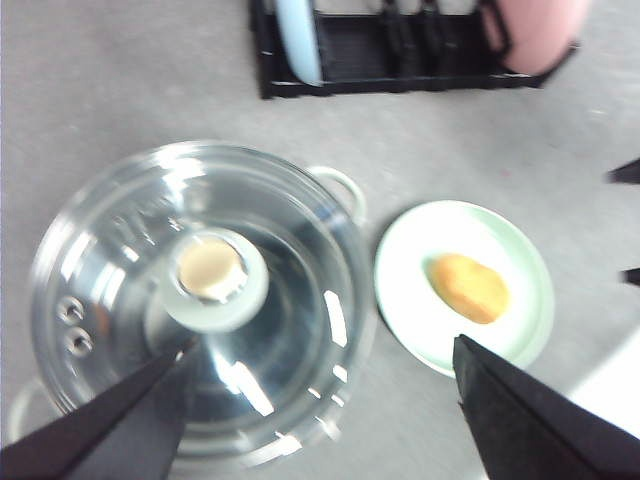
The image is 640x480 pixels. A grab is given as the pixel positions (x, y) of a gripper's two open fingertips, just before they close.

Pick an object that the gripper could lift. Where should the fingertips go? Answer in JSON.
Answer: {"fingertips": [[523, 272], [542, 253]]}

